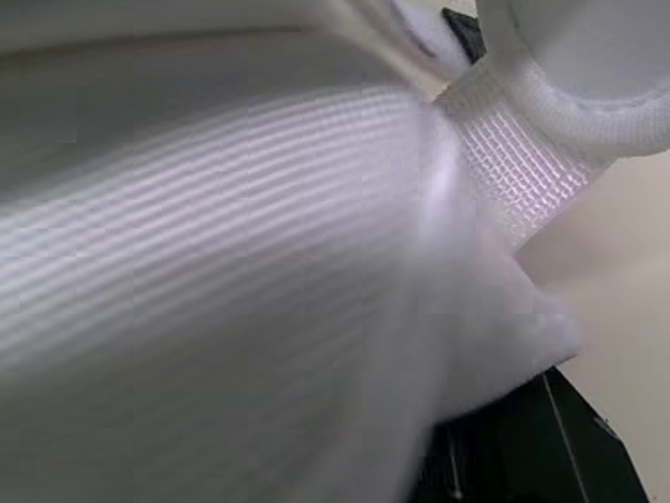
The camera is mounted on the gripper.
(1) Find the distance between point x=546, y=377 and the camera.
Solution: Approximately 65 mm.
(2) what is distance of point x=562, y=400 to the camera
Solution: Approximately 63 mm.
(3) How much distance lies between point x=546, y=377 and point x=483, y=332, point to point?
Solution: Approximately 8 mm.
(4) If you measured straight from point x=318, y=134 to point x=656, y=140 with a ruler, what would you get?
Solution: Approximately 32 mm.
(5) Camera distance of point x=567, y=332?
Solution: Approximately 67 mm.
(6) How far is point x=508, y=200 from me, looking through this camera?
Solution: Approximately 77 mm.
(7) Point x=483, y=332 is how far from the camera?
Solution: Approximately 63 mm.
